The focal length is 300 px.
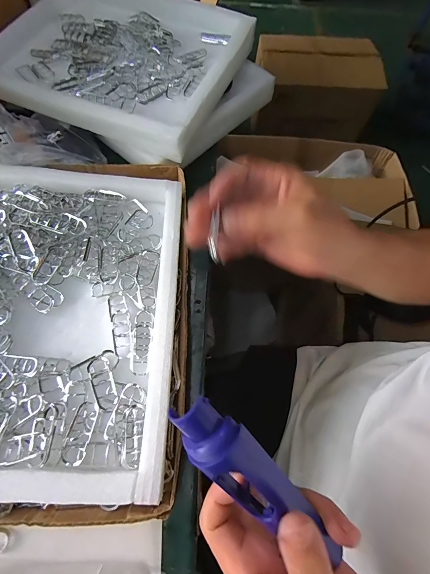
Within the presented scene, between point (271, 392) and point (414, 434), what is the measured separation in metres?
0.219

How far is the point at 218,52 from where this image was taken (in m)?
0.479

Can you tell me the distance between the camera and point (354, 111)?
142.7 centimetres

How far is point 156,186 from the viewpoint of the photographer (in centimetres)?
38.6

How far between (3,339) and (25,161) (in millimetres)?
253

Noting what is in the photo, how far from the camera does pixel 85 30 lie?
18.79 inches

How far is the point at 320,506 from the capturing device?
0.706 ft

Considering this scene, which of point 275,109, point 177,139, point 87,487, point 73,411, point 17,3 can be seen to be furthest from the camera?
point 275,109

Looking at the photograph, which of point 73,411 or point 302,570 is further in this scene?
point 73,411

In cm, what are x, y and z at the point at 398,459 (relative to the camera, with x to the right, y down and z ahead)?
(16.4, 15.5, 28.0)

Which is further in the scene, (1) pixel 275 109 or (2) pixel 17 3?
(1) pixel 275 109

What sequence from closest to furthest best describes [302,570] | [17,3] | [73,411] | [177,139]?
[302,570]
[73,411]
[177,139]
[17,3]

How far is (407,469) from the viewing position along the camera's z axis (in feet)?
0.892

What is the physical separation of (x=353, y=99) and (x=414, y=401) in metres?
1.496

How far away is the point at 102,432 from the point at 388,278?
1.122 ft

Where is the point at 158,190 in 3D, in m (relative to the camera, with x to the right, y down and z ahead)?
(-0.074, -0.126, 0.386)

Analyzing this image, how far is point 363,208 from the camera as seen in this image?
1.050m

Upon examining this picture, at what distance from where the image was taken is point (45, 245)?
0.340m

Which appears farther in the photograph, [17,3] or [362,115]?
[362,115]

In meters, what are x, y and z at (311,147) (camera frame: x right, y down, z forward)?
(0.333, -0.487, 1.054)

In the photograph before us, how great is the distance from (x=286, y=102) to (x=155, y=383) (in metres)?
1.506

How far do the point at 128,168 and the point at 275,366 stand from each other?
14.98 inches

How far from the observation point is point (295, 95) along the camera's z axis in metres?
1.359
